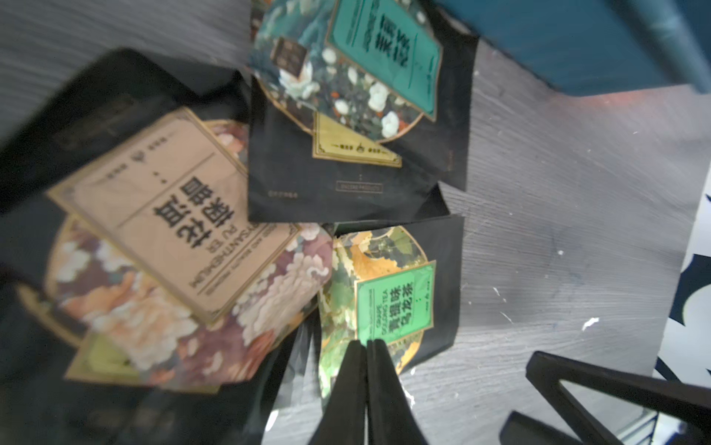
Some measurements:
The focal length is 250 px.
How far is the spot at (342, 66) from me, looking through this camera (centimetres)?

7.9

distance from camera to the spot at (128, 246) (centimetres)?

6.2

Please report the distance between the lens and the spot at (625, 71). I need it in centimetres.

12.2

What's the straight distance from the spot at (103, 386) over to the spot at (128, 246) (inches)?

1.4

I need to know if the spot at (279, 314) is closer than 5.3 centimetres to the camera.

No

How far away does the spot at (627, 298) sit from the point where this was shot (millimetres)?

285

